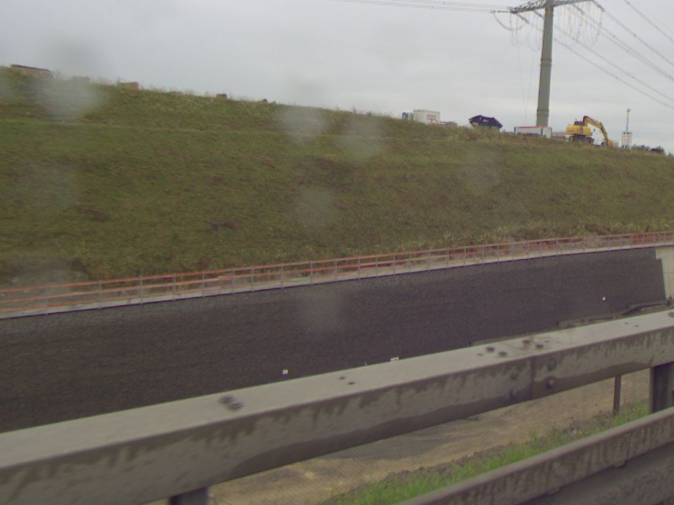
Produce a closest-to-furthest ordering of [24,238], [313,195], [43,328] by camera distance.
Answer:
[43,328], [24,238], [313,195]

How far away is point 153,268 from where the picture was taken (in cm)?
4359

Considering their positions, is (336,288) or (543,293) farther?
(543,293)

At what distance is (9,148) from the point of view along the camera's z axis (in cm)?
4847

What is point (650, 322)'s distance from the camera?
54.4 meters

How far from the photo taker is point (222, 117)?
63.1 metres

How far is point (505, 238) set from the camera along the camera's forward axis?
2212 inches

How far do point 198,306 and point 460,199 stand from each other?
90.8ft

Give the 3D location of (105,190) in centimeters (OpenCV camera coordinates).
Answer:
(-1485, -403, 4815)

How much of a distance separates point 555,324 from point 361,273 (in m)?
19.4

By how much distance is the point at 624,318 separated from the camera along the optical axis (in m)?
57.2

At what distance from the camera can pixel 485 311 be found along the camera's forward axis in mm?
51966

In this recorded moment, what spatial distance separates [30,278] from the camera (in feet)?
135

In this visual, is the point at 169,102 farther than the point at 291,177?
Yes

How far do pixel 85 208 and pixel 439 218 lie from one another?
1038 inches

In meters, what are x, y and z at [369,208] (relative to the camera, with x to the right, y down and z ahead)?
(2.68, -3.35, 55.10)

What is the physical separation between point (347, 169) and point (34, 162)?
2273cm

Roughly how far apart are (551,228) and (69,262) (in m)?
39.7

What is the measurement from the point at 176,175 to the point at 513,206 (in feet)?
98.3

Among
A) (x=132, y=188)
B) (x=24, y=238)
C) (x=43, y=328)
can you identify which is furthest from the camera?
(x=132, y=188)

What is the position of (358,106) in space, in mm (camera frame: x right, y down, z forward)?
(2380, -15132, 73831)

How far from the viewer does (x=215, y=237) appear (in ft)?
155

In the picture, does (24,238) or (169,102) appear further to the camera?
(169,102)
